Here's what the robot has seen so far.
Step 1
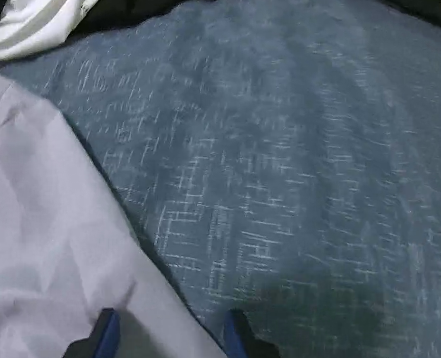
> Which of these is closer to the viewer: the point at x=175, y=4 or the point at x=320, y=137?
That would be the point at x=320, y=137.
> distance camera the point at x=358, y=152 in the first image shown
7.5 in.
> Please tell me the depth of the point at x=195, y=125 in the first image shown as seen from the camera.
It's roughly 7.4 in from the lens.
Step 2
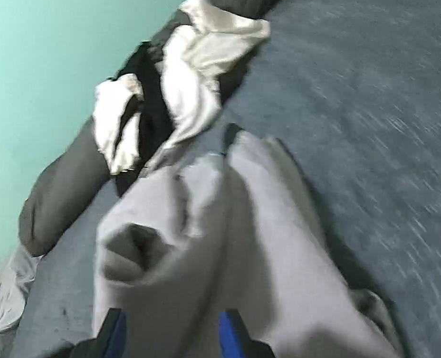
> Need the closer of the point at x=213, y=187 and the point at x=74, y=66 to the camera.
The nearer one is the point at x=213, y=187.
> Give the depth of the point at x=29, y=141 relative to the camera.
Approximately 47.8 in.
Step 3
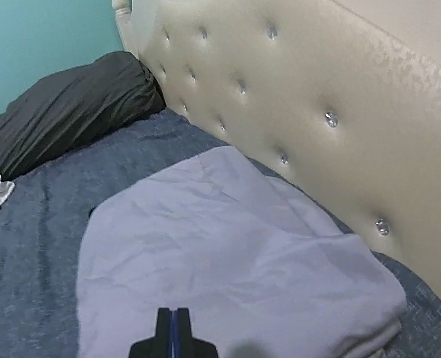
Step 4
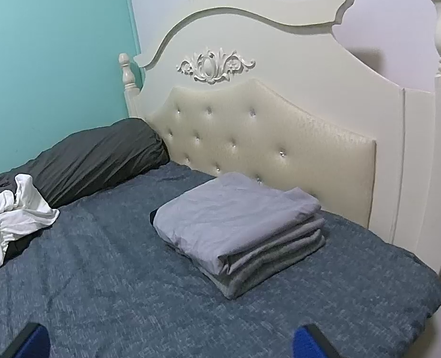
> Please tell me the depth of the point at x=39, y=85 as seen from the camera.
Maybe 46.6 in.
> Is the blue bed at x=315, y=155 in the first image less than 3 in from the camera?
Nope
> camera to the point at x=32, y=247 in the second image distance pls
The depth is 45.6 in.
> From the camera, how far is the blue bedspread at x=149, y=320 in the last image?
Roughly 18.2 in.
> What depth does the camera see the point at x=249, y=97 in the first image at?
Roughly 8.2 in from the viewpoint.
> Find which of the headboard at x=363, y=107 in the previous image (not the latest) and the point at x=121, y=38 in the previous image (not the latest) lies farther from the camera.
The point at x=121, y=38 in the previous image (not the latest).
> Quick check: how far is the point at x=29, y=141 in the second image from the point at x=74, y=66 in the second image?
Just about 18.2 in.
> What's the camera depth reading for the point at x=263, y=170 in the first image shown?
6.8 in or so.
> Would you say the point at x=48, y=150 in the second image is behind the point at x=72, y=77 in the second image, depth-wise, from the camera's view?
Yep
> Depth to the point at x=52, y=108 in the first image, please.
About 6.6 in from the camera.
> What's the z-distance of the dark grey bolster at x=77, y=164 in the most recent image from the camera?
It's roughly 41.7 in from the lens.
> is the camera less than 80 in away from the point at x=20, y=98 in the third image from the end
Yep
